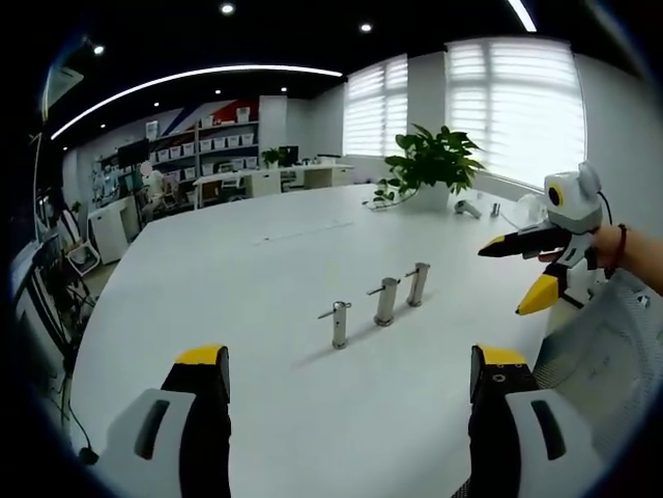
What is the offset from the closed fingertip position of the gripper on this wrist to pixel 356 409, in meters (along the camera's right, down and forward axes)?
(0.006, 0.090, 0.055)

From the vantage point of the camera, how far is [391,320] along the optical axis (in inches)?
11.06

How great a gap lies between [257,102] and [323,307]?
5832 millimetres

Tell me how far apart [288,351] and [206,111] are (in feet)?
19.374

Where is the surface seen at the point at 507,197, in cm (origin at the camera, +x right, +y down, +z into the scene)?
(169.4, -58.6, 180.1)

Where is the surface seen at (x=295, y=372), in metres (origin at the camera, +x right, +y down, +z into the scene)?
(-0.055, 0.129, 0.207)

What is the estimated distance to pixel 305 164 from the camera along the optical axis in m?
3.605

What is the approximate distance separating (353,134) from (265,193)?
2197 millimetres

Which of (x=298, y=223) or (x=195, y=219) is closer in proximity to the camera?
(x=298, y=223)

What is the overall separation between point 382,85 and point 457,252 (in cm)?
369.0

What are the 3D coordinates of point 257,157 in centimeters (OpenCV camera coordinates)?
(-210.6, -227.4, 452.8)

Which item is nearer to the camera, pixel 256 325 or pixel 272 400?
pixel 272 400

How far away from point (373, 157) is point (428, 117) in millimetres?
1318

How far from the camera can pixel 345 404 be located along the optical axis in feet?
0.578

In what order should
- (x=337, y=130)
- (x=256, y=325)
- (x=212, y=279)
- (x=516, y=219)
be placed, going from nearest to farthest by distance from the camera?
1. (x=256, y=325)
2. (x=212, y=279)
3. (x=516, y=219)
4. (x=337, y=130)

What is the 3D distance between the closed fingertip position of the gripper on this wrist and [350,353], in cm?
13.4

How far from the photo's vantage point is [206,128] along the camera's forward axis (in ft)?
11.713

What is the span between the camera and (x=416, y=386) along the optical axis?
19.2 cm

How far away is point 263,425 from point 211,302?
224mm

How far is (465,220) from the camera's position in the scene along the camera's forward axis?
2.480ft

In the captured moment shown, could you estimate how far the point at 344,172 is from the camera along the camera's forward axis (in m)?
3.312

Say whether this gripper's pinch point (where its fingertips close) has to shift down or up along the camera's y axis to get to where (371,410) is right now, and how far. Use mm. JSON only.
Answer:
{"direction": "down", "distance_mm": 91}

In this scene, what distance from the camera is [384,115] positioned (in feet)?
10.000

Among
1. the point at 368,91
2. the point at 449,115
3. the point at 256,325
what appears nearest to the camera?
the point at 256,325

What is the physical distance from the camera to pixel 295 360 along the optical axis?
0.222 metres

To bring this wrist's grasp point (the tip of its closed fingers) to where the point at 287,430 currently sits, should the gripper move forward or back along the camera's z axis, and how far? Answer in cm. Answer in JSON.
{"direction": "forward", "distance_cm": 3.0}

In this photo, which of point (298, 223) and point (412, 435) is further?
point (298, 223)
